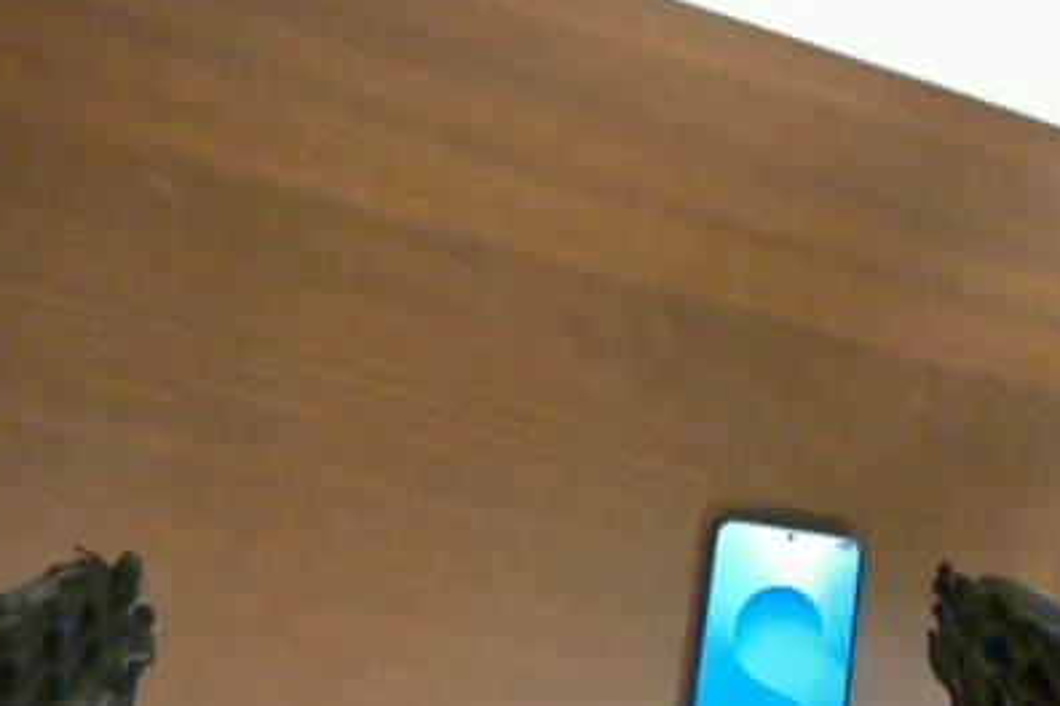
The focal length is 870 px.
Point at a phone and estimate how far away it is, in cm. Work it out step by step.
Position in the image: (774, 648)
Edges: (694, 649), (848, 664)
Size in the image = √((848 − 694)² + (664 − 649)²) = 155 px
Actual size ≈ 7.6 cm
Distance from the camera = focal length × actual size / size in the image = 870 × 7.6 / 155 = 42.7 cm
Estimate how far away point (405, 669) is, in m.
0.38
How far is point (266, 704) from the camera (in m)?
0.37
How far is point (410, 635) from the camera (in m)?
0.38
